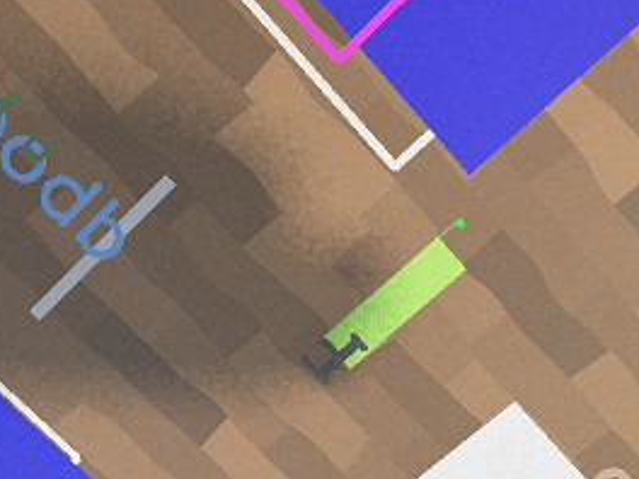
measured distance the spot at pixel 124,412 to the spot at pixel 98,383 (millimetres): 11
the spot at pixel 124,412/the spot at pixel 630,59 farther from lens: spot at pixel 124,412
line length the spot at pixel 194,351 to the spot at pixel 499,451 (millimetres): 86
